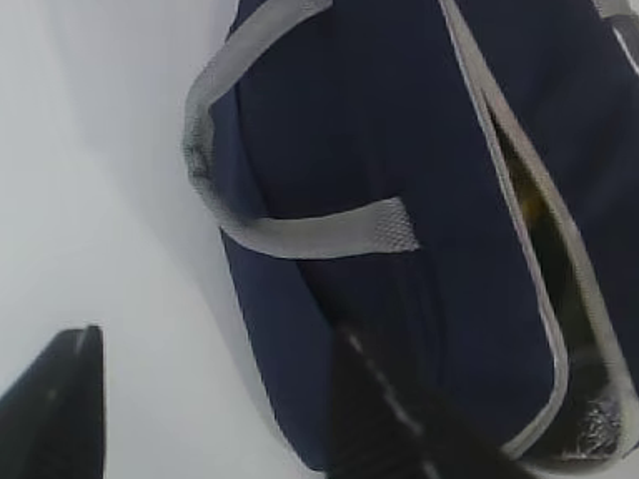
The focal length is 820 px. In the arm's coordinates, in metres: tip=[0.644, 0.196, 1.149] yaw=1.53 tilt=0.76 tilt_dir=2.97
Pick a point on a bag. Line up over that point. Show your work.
Bag: pixel (386, 132)
Going straight down, the gripper lands at: (129, 469)
Gap right in the picture ~ 0.073 m
Gap up in the picture ~ 0.099 m
Picture right, in the arm's axes = (cos(yaw), sin(yaw)) = (cos(1.53), sin(1.53)) = (0.041, 0.999)
Picture up, in the arm's axes = (-sin(yaw), cos(yaw)) = (-0.999, 0.041)
Move = gap right * picture right + gap up * picture up = 0.073 * (0.041, 0.999) + 0.099 * (-0.999, 0.041) = (-0.096, 0.077) m
New position = tip + move = (0.644, 0.196) + (-0.096, 0.077) = (0.548, 0.273) m
Distance to move = sqrt((-0.096)**2 + 0.077**2) = 0.123 m
Lined up before the move (within 0.02 m)? 0.123 >= 0.02, so no
